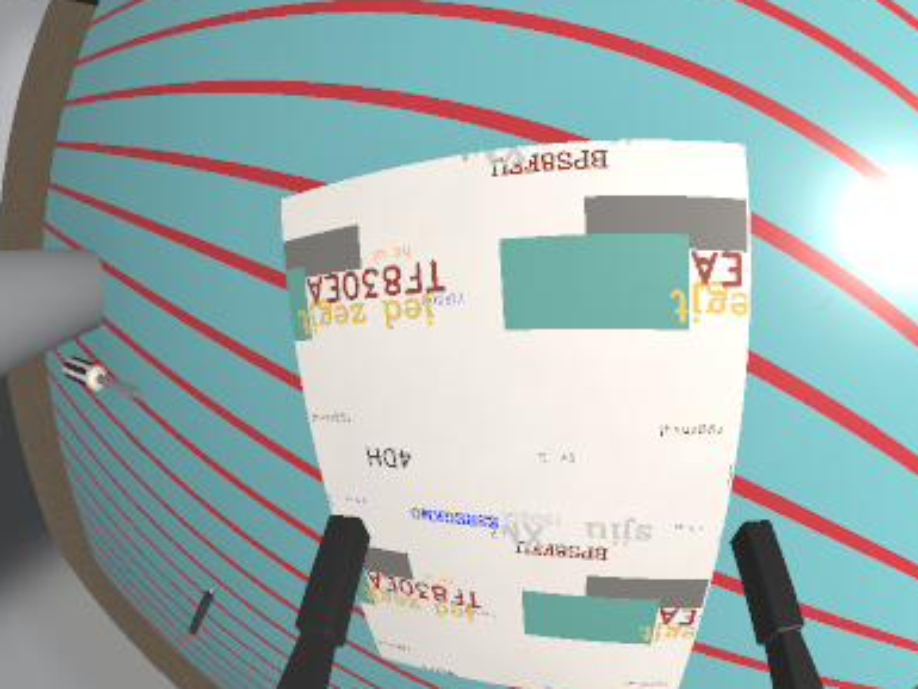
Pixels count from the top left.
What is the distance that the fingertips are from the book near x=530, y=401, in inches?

1.4 inches.

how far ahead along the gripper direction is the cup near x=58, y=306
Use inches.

2.6 inches.

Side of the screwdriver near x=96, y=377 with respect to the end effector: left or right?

Left.

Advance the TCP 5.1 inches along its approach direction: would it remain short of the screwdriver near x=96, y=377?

No.

